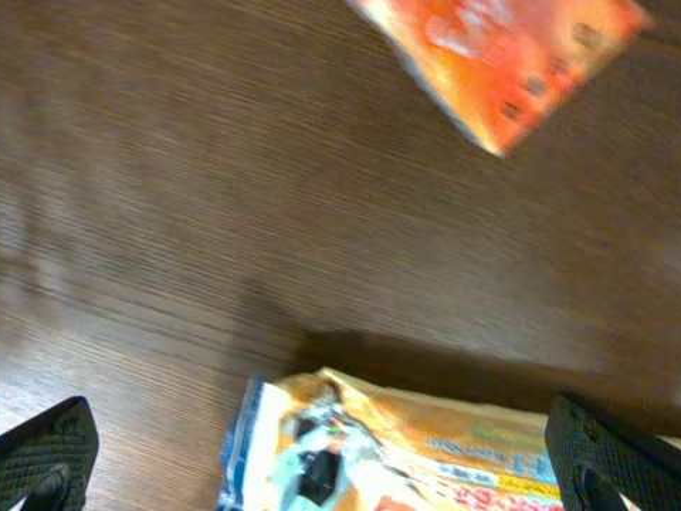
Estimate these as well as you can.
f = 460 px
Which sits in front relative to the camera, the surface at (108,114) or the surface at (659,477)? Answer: the surface at (659,477)
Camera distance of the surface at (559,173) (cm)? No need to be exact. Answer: Somewhere near 16 cm.
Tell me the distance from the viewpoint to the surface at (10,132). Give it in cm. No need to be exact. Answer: Somewhere near 18 cm.
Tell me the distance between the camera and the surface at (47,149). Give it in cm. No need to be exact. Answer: Maybe 18 cm.
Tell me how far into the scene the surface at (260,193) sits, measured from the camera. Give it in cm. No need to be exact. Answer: Roughly 17 cm from the viewpoint.
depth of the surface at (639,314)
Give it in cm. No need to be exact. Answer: It's about 17 cm away.
